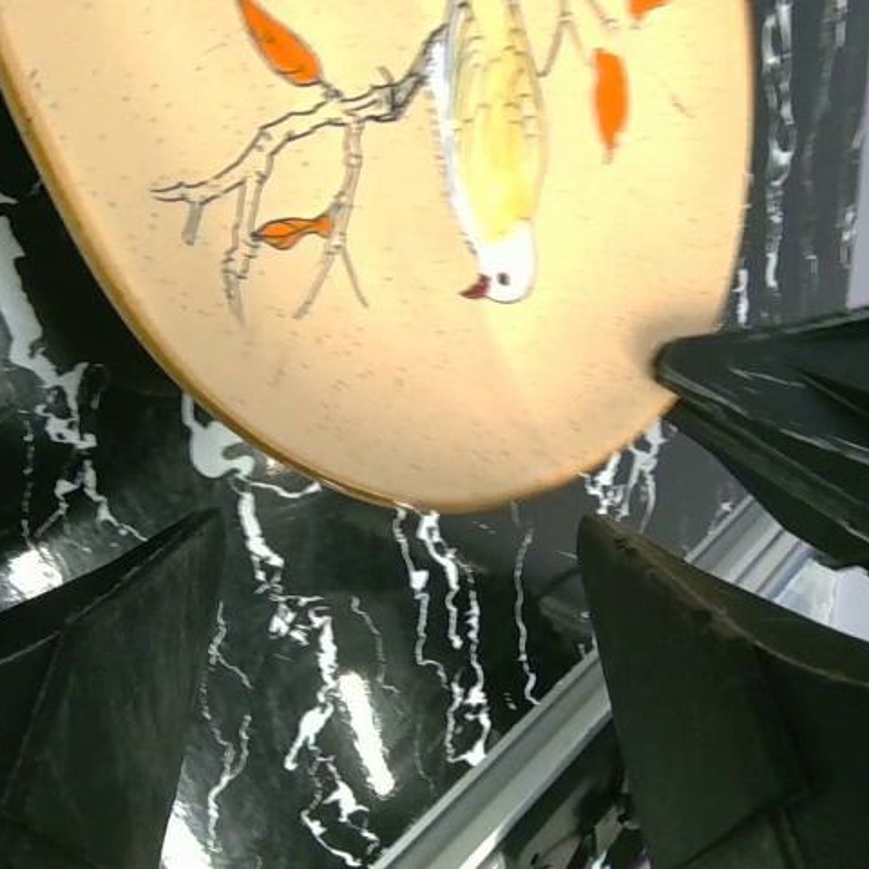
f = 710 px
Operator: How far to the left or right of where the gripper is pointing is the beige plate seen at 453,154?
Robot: Right: 1.0 centimetres.
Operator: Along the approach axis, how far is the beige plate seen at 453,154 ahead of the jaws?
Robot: Roughly 6.9 centimetres.
